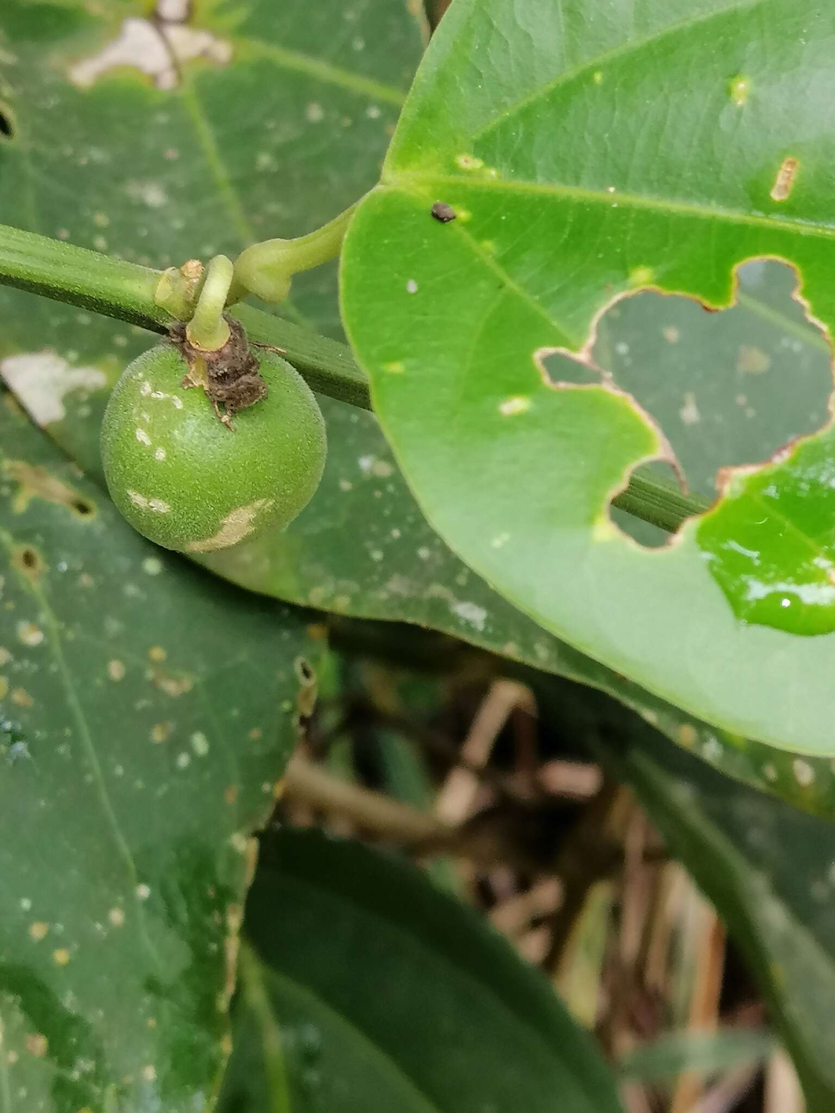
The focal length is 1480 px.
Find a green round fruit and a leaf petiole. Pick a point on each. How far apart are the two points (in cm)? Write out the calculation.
Green round fruit: at (209, 456), depth ≈ 14.3 cm
Leaf petiole: at (286, 260), depth ≈ 13.8 cm
Offset in the image plane ≈ 2.0 cm
Depth offset = 14.3 - 13.8 = 0.5 cm
Distance = √(offset in the image plane² + depth offset²) = √(2.0² + 0.5²) = 2.1 cm
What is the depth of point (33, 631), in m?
0.179
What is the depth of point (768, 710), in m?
0.127
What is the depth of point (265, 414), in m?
0.144
